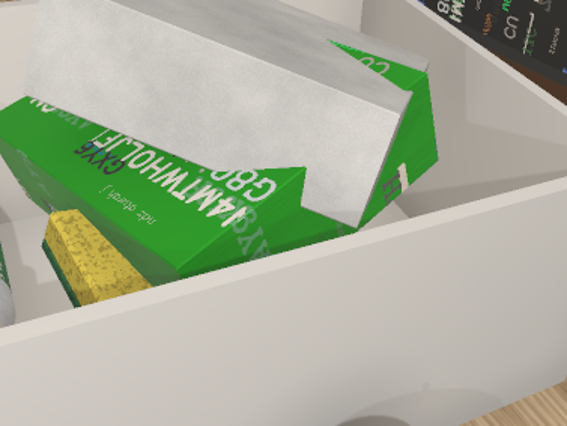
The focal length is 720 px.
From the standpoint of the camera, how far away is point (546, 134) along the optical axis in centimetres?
41.2

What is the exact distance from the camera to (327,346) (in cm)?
33.2

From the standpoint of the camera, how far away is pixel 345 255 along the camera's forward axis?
0.983 ft

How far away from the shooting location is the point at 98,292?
345mm

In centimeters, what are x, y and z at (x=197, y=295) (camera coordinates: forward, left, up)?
(27.9, 3.2, -3.1)

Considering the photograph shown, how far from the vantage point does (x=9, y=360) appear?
260 mm

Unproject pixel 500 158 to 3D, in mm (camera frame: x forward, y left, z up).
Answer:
(458, -141, 35)

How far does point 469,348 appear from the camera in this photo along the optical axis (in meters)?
0.386

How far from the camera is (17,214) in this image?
569 mm

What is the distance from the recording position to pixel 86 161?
379mm

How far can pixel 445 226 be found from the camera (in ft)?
1.038

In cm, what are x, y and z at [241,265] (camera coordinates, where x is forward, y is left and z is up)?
(28.9, 1.6, -2.1)
